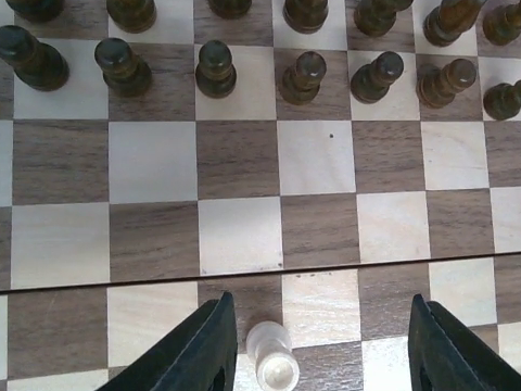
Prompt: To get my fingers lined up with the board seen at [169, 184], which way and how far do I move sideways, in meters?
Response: 0.057 meters left

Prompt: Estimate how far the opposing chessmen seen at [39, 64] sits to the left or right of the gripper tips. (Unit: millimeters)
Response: 93 millimeters left

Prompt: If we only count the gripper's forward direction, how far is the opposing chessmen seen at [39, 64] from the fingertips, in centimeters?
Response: 6.5 centimeters

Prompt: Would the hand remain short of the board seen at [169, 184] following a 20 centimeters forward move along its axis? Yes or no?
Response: no

